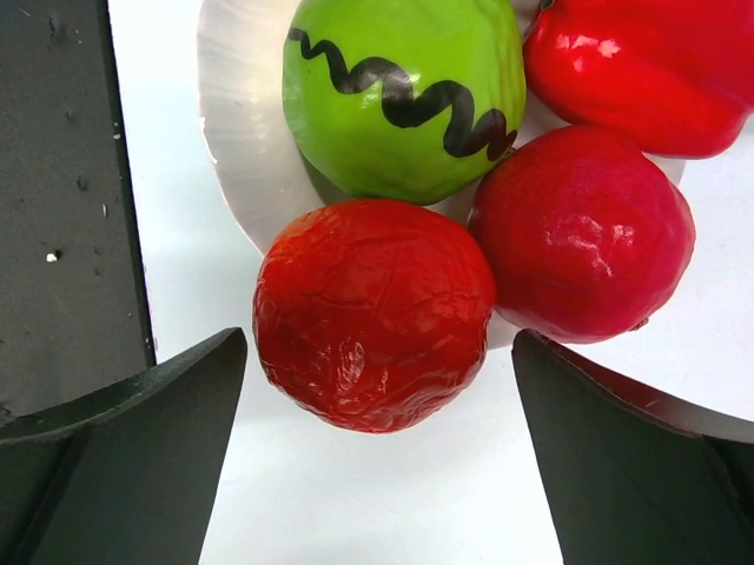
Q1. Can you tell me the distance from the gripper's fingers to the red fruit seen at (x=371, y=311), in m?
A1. About 0.029m straight-line.

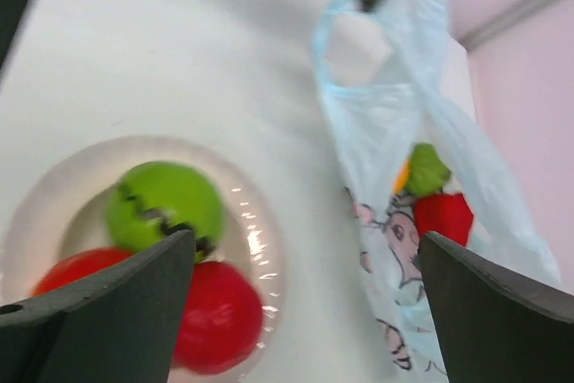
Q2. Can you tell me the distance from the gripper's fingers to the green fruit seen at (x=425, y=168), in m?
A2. About 0.418m straight-line.

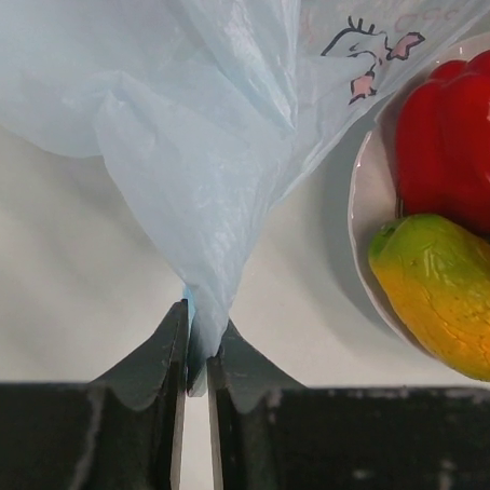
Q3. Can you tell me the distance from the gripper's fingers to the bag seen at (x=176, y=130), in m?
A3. About 0.064m straight-line.

